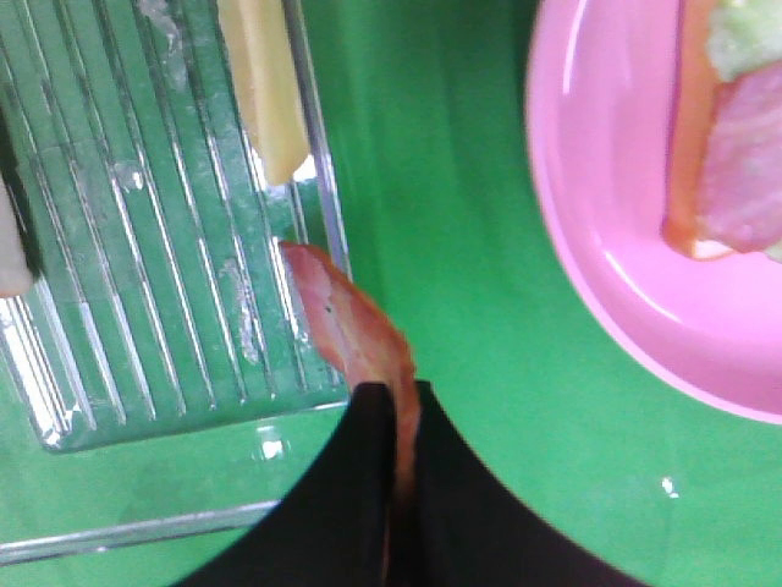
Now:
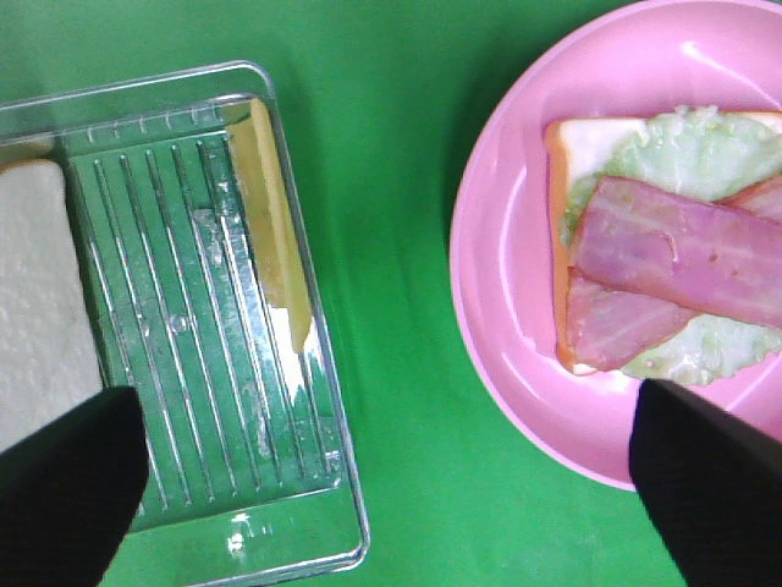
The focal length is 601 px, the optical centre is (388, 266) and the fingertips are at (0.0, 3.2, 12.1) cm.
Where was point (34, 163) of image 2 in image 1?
out of view
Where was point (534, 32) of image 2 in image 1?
out of view
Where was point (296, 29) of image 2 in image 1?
out of view
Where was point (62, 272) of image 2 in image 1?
out of view
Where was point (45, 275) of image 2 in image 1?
out of view
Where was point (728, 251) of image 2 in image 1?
out of view
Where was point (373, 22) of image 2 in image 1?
out of view
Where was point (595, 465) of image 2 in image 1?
[712, 385]
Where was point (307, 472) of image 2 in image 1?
[308, 383]
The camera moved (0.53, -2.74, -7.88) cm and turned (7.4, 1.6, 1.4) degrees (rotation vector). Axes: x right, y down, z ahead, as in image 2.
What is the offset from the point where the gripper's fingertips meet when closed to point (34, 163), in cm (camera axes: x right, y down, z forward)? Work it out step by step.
Match in image 1: out of view, so can't triangulate
Depth ≈ 24.4 cm
Right of the camera ≈ -14.2 cm
Down from the camera ≈ -4.1 cm
From the fingertips = (right, down, depth) − fingertips = (-14.2, -4.1, 24.4) − (0.0, 3.2, 12.1) = (-14.2, -7.3, 12.3) cm
Between the fingers? no
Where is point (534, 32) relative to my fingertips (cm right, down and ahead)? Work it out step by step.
Match in image 1: out of view, so can't triangulate
Depth ≈ 26.3 cm
Right of the camera ≈ 6.3 cm
Down from the camera ≈ -10.1 cm
From the fingertips = (right, down, depth) − fingertips = (6.3, -10.1, 26.3) − (0.0, 3.2, 12.1) = (6.3, -13.3, 14.2) cm
Between the fingers? no
